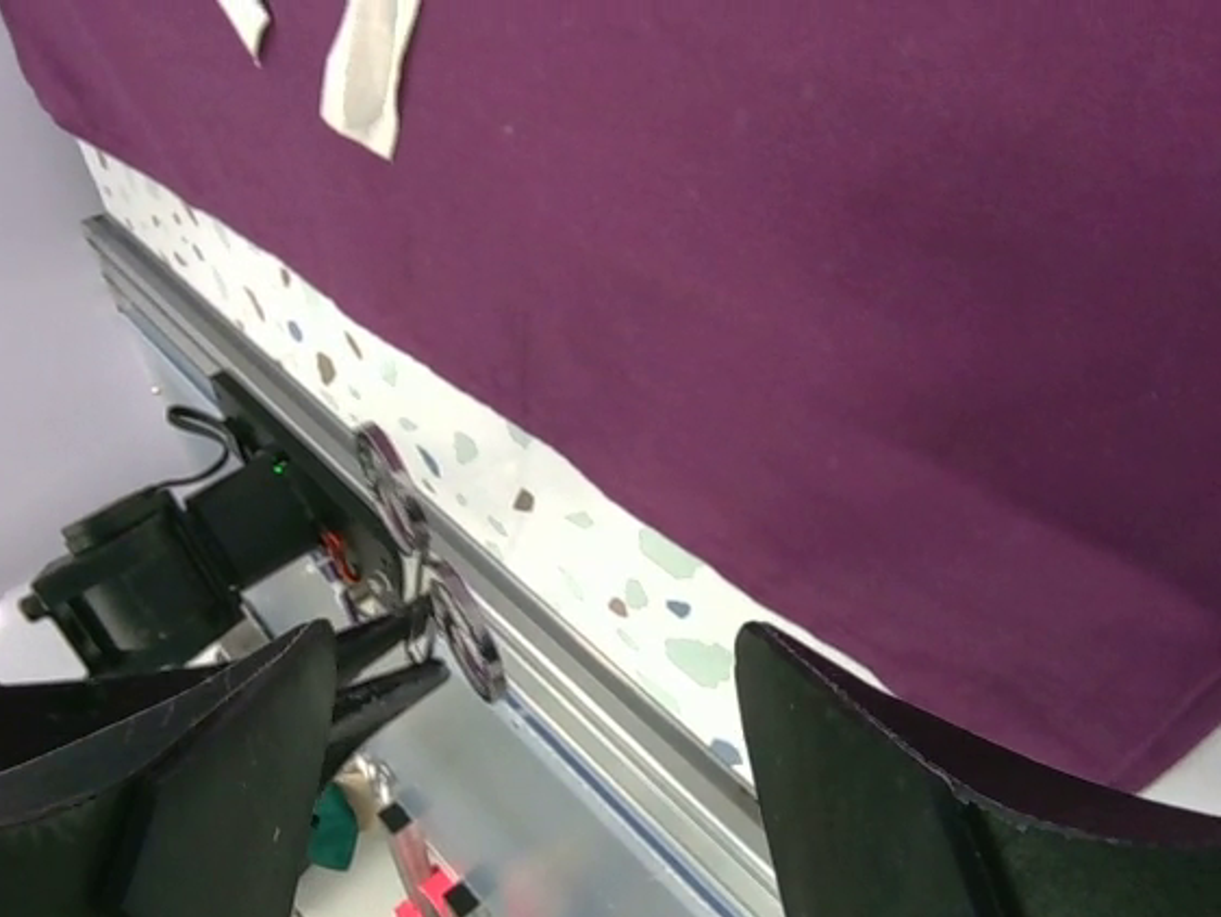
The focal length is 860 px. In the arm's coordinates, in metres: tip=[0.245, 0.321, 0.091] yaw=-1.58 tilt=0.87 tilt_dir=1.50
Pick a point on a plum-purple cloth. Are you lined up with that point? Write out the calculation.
Plum-purple cloth: at (846, 281)
Where the gripper would land if lowered straight down: (811, 446)
Offset right in the image ≈ -0.002 m
Offset up in the image ≈ 0.039 m
Image right, in the arm's axes = (cos(yaw), sin(yaw)) = (cos(-1.58), sin(-1.58)) = (-0.009, -1.000)
Image up, in the arm's axes = (-sin(yaw), cos(yaw)) = (1.000, -0.009)
Move = offset right × image right + offset up × image up = -0.002 × (-0.009, -1.000) + 0.039 × (1.000, -0.009) = (0.039, 0.002) m
Goal = tip + move = (0.245, 0.321) + (0.039, 0.002) = (0.284, 0.323) m
Length of the move = √(0.039² + 0.002²) = 0.039 m
Lined up (within 0.02 m)? 0.039 ≥ 0.02, so no
